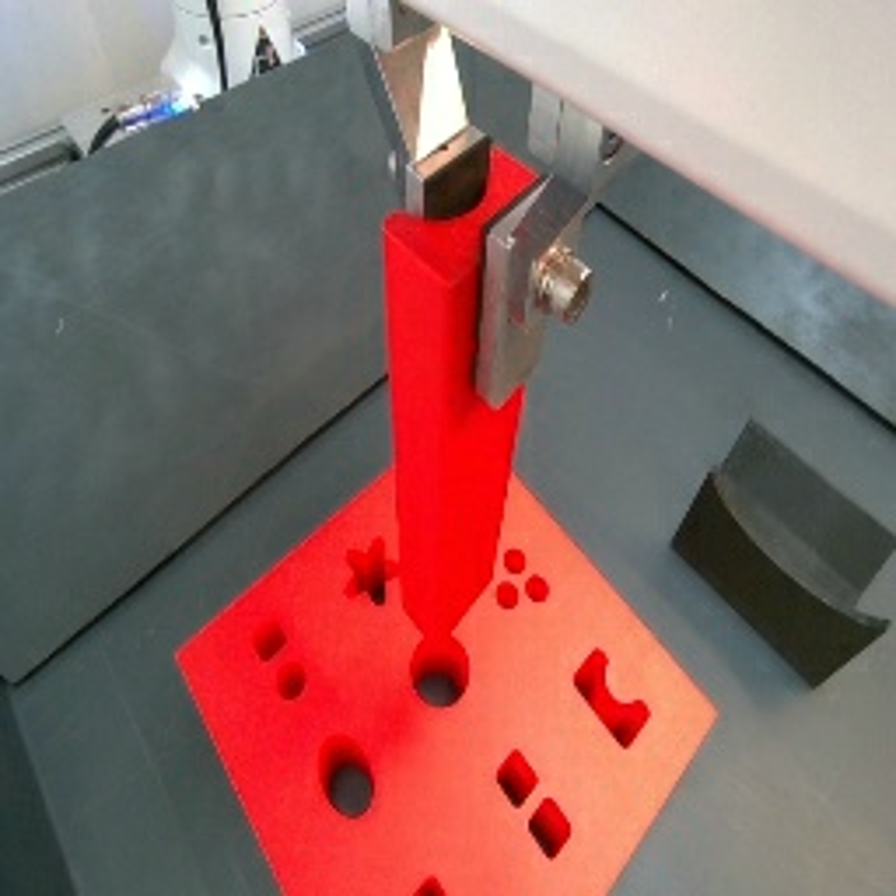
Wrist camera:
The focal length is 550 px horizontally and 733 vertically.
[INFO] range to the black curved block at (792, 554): 0.42 m
